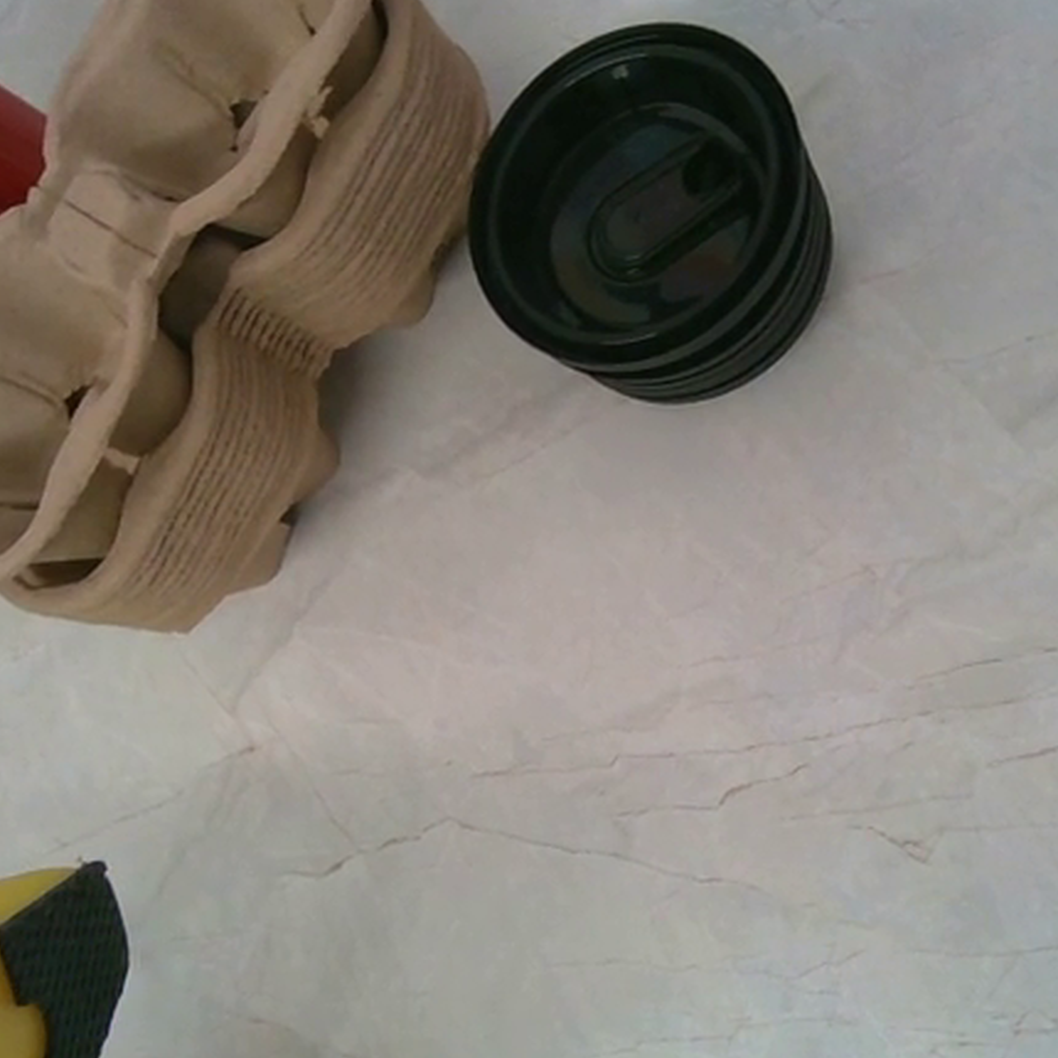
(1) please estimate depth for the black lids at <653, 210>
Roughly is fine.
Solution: 26 centimetres.
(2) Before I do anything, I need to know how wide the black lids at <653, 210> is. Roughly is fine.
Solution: 9 centimetres.
